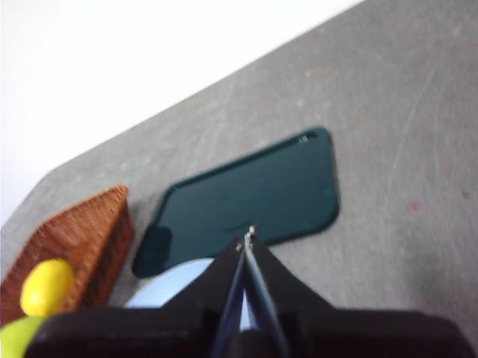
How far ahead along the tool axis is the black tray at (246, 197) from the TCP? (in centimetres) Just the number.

25.7

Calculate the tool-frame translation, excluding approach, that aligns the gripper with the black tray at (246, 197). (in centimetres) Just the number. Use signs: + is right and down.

(0.2, 9.3)

